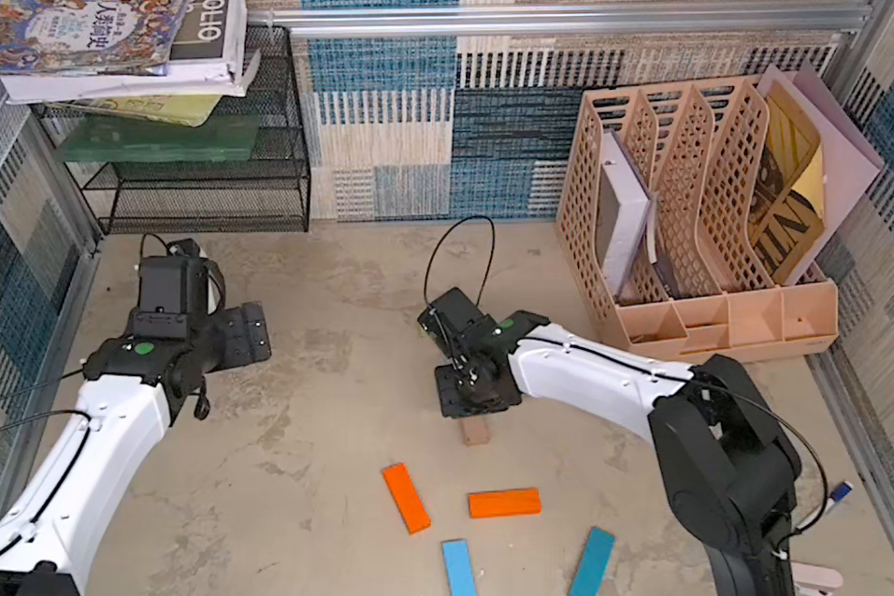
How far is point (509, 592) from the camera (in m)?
0.848
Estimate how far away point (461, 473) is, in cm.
94.8
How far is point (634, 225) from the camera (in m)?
0.994
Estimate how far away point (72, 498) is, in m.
0.474
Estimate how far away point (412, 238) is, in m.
1.213
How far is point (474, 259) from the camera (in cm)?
119.2
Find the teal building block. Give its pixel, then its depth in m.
(584, 587), 0.852 m
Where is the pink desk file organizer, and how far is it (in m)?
(668, 255), 1.150 m
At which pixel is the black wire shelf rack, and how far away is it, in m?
(132, 196), 1.211 m
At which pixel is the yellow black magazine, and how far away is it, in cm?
(789, 231), 100.3 cm
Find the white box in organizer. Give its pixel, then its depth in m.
(622, 203), 0.963 m
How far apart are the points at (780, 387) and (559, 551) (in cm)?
42.1
